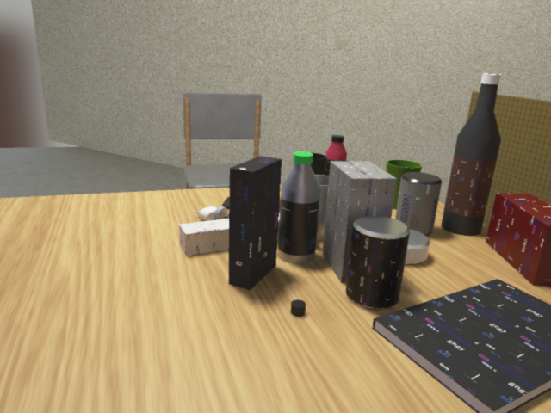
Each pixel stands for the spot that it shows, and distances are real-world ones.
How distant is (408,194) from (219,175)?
5.005ft

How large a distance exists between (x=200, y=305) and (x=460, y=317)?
333 millimetres

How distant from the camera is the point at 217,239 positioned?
2.377 feet

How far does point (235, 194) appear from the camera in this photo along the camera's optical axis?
581 mm

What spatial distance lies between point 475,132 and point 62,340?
2.413 ft

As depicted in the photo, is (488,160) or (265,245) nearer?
(265,245)

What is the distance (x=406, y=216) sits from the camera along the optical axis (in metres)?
0.83

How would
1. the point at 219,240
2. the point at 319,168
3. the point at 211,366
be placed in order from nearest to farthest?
the point at 211,366, the point at 219,240, the point at 319,168

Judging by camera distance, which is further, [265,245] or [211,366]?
[265,245]

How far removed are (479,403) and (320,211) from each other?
415mm

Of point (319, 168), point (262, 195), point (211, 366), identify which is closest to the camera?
point (211, 366)

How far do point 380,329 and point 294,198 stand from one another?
23.4 centimetres

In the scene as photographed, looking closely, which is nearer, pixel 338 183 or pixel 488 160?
pixel 338 183

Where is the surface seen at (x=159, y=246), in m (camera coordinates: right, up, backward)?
(-0.197, -0.068, -0.741)

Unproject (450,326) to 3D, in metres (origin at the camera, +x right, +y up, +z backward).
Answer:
(0.212, -0.146, -0.529)

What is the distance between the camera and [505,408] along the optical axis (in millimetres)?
418

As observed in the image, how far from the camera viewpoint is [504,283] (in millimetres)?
639

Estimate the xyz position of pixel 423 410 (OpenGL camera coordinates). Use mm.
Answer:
(142, -197, -420)

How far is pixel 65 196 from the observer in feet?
3.15

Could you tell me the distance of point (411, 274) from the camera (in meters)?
0.69

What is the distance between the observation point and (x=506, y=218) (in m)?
0.75

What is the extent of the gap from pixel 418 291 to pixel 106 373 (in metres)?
0.43

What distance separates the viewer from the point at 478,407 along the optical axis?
0.42 meters
